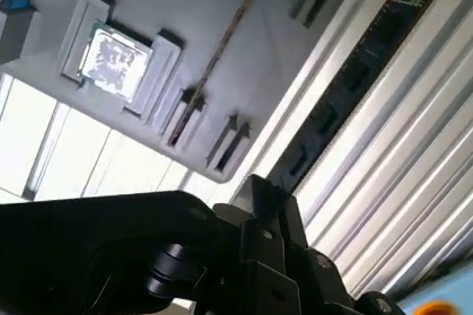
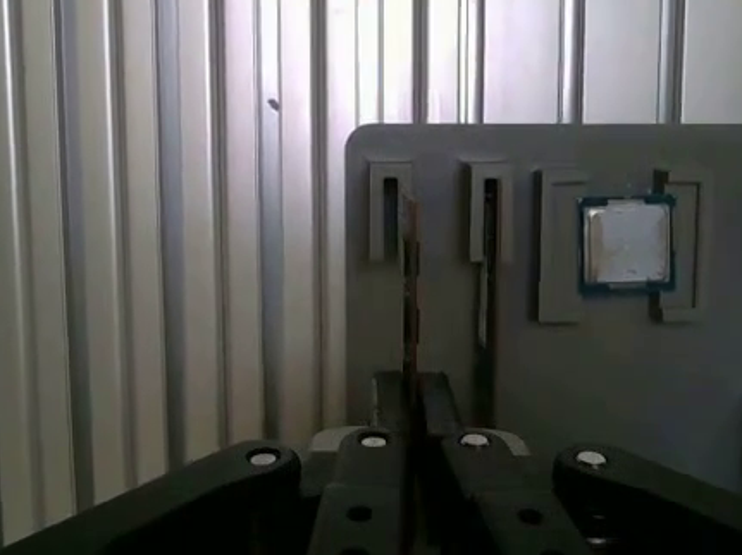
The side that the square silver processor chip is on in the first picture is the left.
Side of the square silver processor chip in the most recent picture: right.
